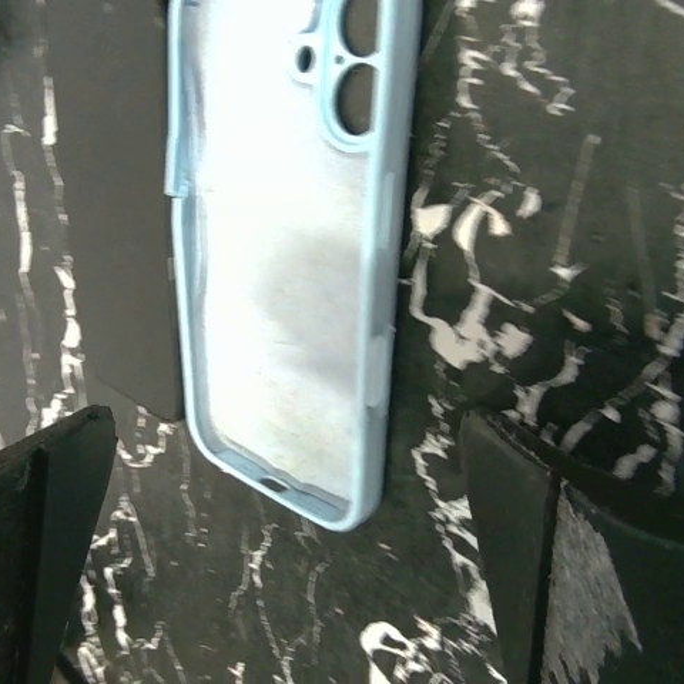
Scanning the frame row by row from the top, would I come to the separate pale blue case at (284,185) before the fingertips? Yes.
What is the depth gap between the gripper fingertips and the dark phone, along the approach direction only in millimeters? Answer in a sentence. For the fingertips to be even with the dark phone, the arm must advance 133 millimetres.
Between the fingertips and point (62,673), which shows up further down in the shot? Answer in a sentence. Point (62,673) is further down in the shot.
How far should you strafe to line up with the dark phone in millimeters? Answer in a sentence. The horizontal offset in the image from the tool tip to the dark phone is 62 millimetres left.
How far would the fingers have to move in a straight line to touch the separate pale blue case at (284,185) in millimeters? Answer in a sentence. Distance from the claw tips to the separate pale blue case is estimated at 65 millimetres.
